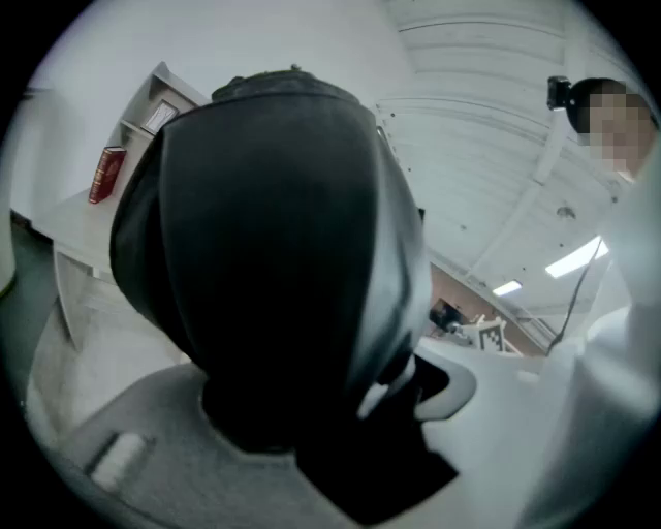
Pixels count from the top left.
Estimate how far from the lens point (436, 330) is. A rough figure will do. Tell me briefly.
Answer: About 3.6 metres from the camera.
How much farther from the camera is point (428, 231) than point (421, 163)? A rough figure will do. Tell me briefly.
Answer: Close to 1.4 metres.
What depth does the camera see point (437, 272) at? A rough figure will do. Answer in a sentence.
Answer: It's roughly 4.4 metres from the lens.
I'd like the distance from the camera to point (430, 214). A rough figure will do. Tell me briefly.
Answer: Around 2.9 metres.
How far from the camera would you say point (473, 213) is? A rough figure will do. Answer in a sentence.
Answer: It's 2.0 metres away.
